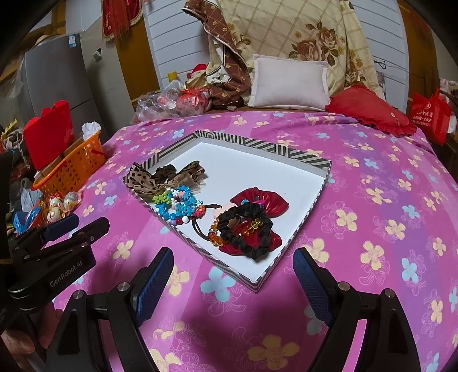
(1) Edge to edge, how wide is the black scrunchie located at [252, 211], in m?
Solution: 0.05m
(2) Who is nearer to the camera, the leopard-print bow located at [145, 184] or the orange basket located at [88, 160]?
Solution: the leopard-print bow
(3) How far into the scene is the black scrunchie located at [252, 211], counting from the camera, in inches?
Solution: 8in
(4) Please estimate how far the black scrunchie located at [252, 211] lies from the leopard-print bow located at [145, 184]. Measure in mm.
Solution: 182mm
